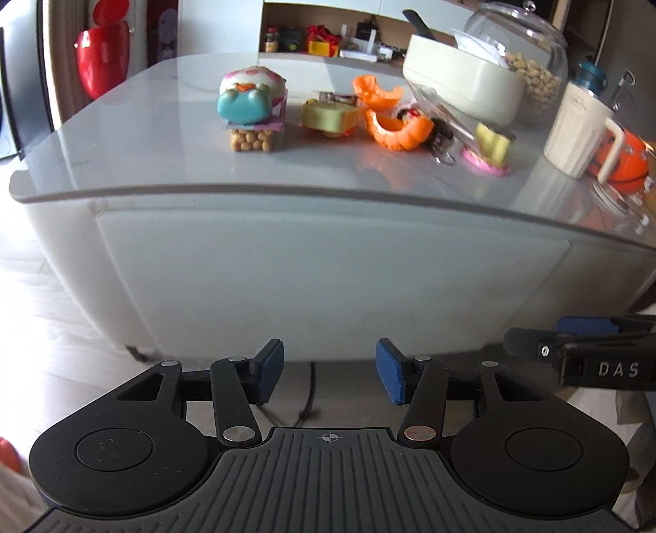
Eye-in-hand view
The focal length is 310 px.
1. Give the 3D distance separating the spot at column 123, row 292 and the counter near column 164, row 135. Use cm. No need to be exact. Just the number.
15
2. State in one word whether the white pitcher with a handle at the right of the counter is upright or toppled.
Upright
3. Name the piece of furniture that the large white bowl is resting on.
The large white bowl is resting on the counter.
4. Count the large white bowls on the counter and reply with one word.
One
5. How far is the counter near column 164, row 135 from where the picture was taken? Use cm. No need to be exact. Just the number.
20
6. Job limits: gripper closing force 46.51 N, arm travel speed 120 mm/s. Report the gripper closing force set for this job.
The gripper closing force is set to 46.51 N.
